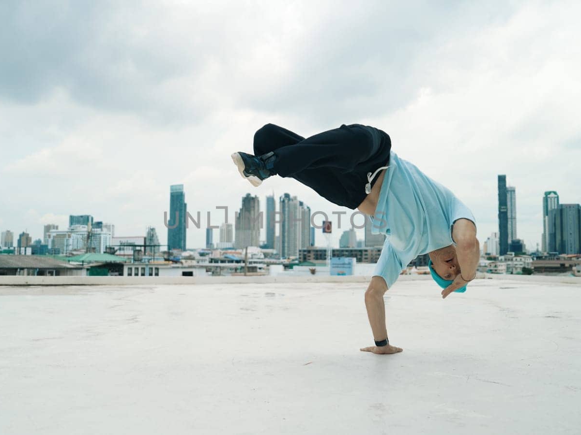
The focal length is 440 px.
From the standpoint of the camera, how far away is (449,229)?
9.14 feet

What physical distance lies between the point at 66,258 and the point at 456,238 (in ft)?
95.1

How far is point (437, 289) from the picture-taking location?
10177 mm

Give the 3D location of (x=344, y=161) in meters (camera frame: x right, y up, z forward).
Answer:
(0.30, 0.31, 2.45)

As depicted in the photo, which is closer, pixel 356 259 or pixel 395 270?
pixel 395 270

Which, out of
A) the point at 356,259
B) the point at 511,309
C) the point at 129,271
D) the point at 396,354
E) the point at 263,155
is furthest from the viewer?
the point at 356,259

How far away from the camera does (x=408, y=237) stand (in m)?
2.83

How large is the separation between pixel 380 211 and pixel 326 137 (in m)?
0.66

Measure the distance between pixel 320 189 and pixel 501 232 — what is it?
8015 centimetres

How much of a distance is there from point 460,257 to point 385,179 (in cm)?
64

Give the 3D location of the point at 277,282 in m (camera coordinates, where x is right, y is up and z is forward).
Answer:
(-0.38, -1.90, 12.86)

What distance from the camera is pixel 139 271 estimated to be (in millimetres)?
34129

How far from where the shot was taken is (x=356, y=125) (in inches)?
101

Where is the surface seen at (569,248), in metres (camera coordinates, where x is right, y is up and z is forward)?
(29.46, -3.24, 47.84)

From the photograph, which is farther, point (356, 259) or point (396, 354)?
point (356, 259)

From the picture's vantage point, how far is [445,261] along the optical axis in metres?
2.99

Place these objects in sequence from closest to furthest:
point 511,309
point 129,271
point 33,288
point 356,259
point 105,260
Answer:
point 511,309 < point 33,288 < point 105,260 < point 129,271 < point 356,259

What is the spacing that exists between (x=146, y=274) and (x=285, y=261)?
45757 millimetres

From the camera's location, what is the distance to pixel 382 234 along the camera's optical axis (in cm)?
292

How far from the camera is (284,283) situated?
12.6 meters

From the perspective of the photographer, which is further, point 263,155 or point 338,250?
point 338,250

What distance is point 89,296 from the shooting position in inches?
297

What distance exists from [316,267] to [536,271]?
21348mm
